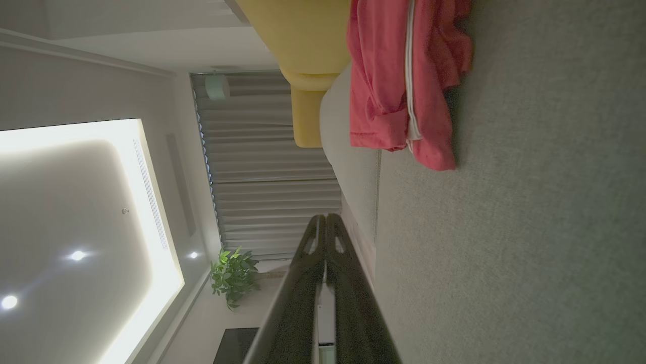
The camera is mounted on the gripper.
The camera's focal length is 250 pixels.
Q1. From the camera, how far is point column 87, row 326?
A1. About 209 cm

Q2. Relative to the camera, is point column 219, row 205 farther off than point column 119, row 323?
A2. Yes

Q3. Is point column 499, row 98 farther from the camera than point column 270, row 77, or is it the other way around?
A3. Point column 270, row 77

